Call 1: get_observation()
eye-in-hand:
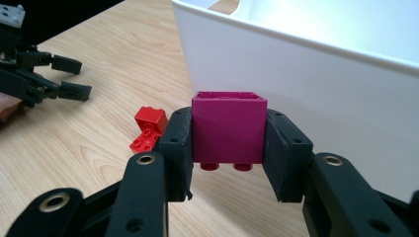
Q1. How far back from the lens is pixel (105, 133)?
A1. ~279 millimeters

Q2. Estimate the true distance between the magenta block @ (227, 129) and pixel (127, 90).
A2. ~273 millimeters

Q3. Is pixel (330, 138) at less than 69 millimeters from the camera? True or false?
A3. False

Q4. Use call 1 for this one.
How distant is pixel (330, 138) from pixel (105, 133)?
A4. ~256 millimeters

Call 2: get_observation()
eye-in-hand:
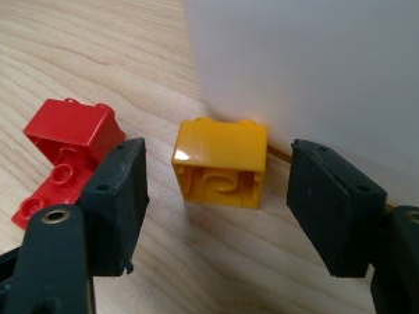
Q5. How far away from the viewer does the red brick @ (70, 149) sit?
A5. ~120 millimeters

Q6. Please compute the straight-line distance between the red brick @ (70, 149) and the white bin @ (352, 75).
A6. ~103 millimeters

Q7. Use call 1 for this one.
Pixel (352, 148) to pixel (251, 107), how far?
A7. ~97 millimeters

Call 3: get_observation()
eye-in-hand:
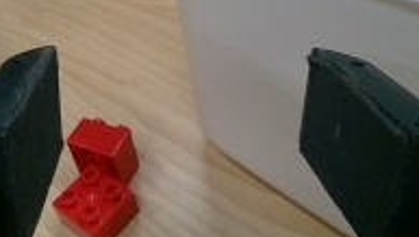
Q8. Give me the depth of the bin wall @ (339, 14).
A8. ~143 millimeters

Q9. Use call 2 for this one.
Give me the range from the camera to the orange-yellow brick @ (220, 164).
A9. ~103 millimeters

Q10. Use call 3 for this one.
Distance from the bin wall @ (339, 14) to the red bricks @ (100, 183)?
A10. ~156 millimeters

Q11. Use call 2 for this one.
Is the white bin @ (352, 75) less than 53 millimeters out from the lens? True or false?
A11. False

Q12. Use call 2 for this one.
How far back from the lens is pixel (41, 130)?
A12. ~115 millimeters

